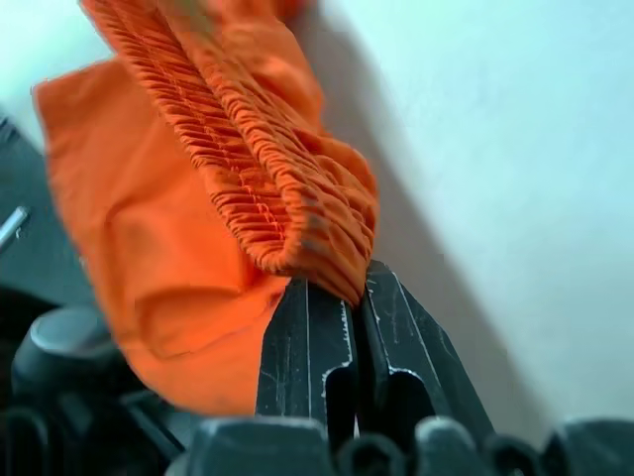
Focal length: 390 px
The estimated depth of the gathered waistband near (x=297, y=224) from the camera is 7 cm.
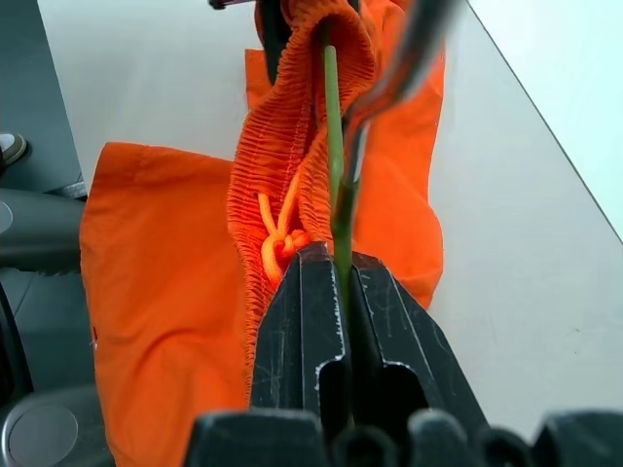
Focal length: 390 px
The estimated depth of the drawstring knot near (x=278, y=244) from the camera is 13 cm.
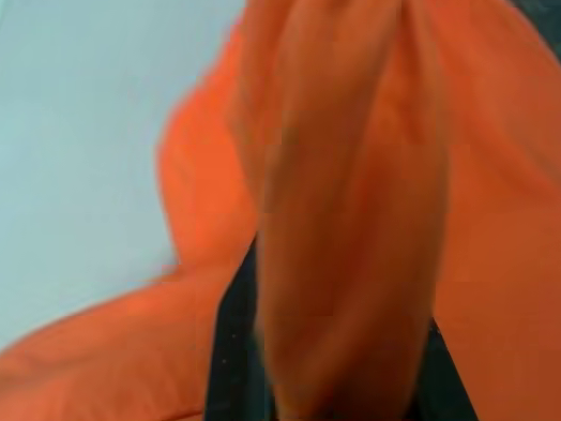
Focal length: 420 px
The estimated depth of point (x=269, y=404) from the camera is 6 cm.
